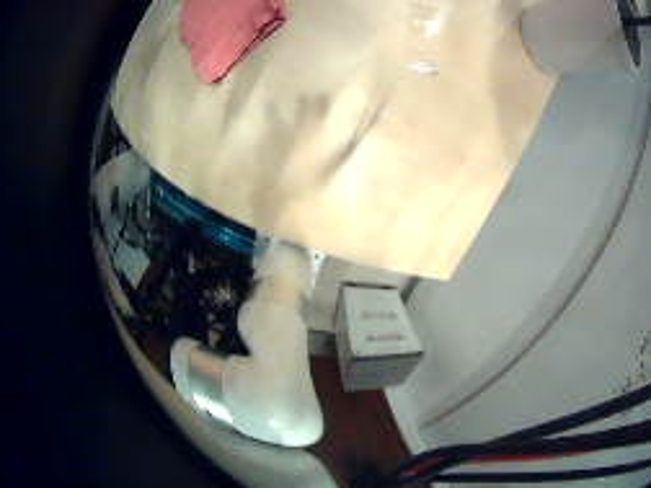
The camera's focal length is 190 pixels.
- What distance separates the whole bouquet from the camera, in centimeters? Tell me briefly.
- I can't see the whole bouquet here.
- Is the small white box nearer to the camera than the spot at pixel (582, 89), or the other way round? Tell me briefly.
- That would be the spot at pixel (582, 89).
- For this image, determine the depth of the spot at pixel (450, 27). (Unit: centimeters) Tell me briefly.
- Depth: 13.5 cm.
